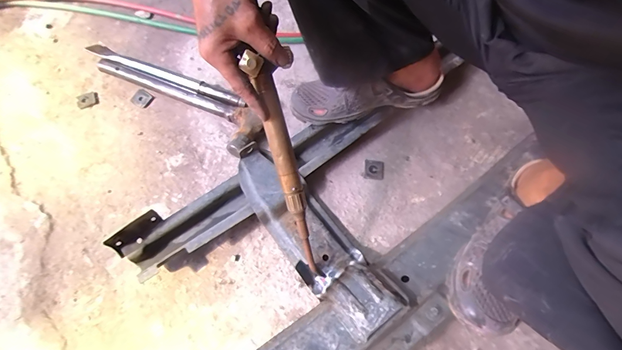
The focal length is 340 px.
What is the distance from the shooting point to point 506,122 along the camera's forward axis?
0.645 meters

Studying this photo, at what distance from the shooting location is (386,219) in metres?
0.568

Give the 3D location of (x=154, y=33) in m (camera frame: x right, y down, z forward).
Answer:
(-0.326, -0.294, 0.710)

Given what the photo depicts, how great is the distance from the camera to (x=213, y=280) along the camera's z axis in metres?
0.537

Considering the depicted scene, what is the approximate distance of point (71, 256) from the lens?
0.553m

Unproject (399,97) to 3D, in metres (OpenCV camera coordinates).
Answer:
(0.146, -0.128, 0.563)

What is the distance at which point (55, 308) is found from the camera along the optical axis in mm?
523

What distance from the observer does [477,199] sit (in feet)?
1.700

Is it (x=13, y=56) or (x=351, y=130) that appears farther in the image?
(x=13, y=56)

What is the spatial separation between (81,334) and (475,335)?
0.584 metres

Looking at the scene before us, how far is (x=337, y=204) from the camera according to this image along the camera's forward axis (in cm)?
58.0

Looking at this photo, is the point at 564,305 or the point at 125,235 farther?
the point at 125,235

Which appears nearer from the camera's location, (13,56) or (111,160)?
(111,160)

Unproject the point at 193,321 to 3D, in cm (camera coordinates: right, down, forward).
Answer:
(-17.7, 22.1, 51.5)

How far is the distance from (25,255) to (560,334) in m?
0.701

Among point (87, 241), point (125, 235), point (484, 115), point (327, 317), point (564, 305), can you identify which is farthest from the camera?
point (484, 115)

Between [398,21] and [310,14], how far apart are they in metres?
0.116

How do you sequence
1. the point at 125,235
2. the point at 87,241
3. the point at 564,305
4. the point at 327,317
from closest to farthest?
the point at 564,305, the point at 327,317, the point at 125,235, the point at 87,241

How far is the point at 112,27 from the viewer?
0.725 metres

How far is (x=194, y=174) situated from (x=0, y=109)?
39.8cm

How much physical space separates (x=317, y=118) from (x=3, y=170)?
557 mm

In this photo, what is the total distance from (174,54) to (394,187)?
51.1 centimetres

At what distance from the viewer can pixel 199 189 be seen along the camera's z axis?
594mm
